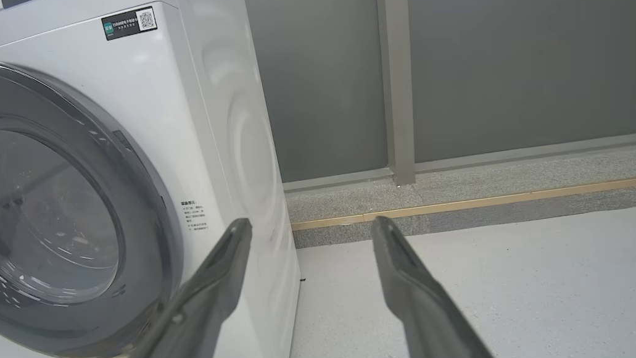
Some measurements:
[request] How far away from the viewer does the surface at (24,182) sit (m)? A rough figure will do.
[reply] Around 0.47 m
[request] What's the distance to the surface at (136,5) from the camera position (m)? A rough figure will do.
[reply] Around 0.34 m
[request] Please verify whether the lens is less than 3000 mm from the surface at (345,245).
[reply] Yes
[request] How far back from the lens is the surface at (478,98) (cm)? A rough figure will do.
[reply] Around 128 cm
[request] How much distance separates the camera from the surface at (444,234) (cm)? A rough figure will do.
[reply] Around 114 cm
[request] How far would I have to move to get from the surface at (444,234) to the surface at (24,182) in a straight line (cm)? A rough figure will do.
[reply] Around 118 cm
